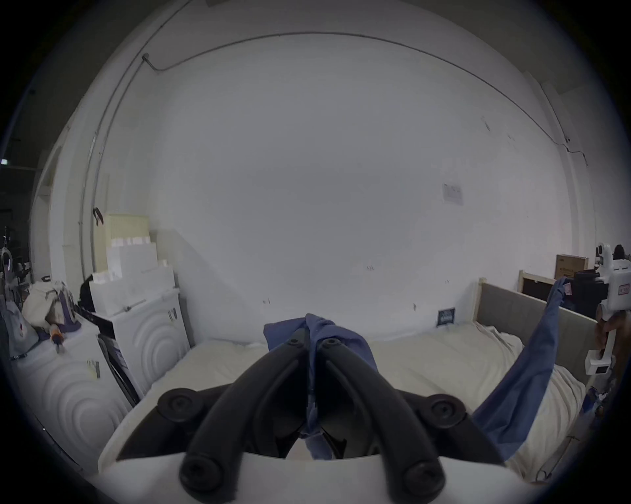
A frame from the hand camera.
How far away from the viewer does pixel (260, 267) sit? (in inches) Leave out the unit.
43.5

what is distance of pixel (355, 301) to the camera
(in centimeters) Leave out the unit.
112.4

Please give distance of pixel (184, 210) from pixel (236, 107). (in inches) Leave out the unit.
33.0

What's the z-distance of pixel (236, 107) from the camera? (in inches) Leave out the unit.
39.6

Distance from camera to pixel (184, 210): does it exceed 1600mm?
no

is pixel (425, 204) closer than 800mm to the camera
no

